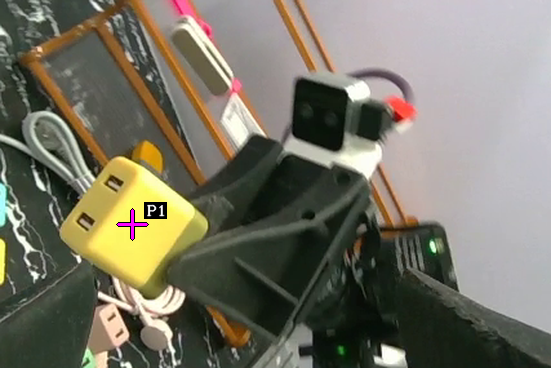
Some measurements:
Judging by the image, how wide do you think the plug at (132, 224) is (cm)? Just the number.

4.3

